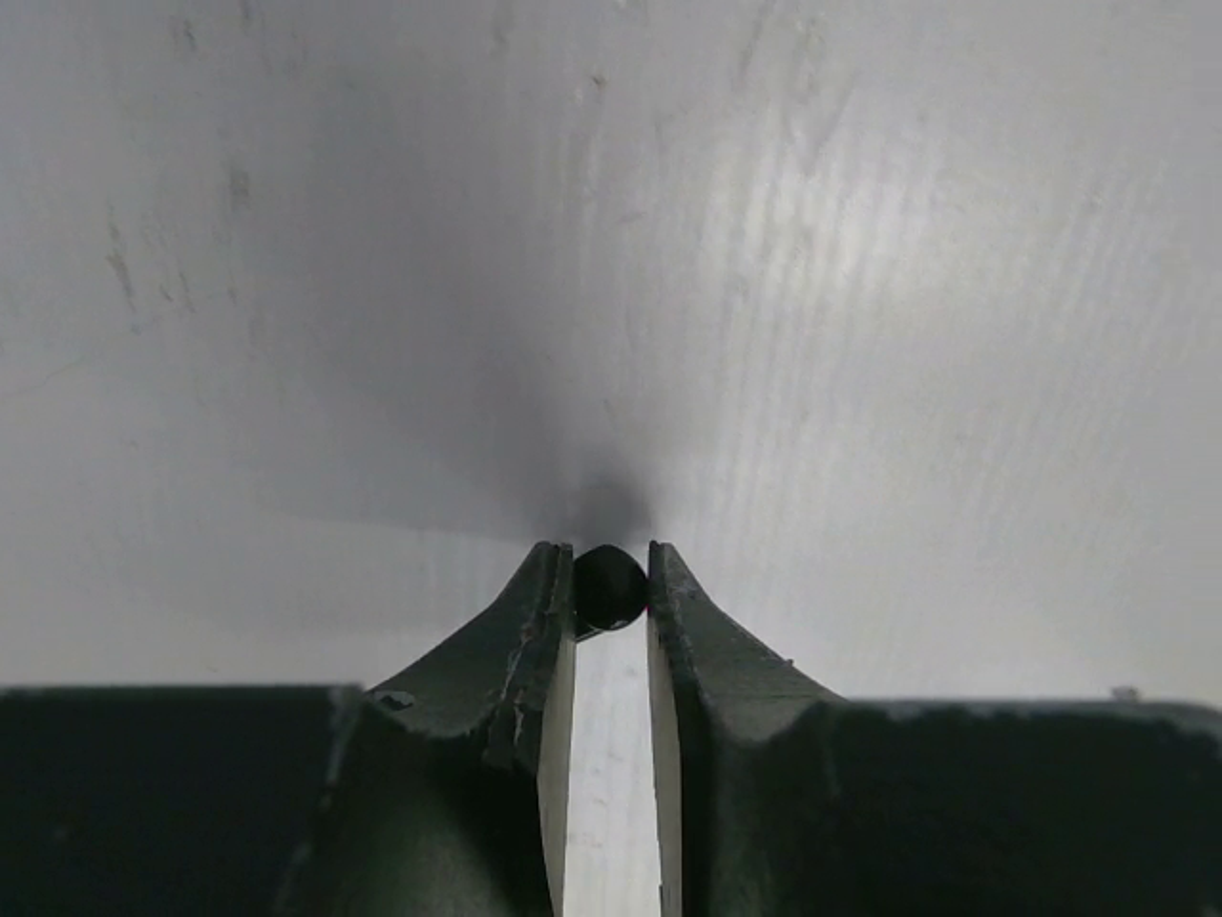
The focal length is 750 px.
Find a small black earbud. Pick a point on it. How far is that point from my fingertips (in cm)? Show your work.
Where the fingertips would meet: pixel (612, 556), depth ≈ 14.9 cm
Small black earbud: pixel (611, 587), depth ≈ 14.6 cm
Ahead = object depth - fingertip depth = 14.6 - 14.9 = -0.3 cm
Right of the fingertips ≈ 0.0 cm
Down from the fingertips ≈ 0.6 cm
Total distance = sqrt(ahead^2 + right^2 + down^2) = sqrt((-0.3)^2 + 0.0^2 + 0.6^2) = 0.7 cm
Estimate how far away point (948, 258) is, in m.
0.131
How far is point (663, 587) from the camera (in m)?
0.114
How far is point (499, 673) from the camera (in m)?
0.081
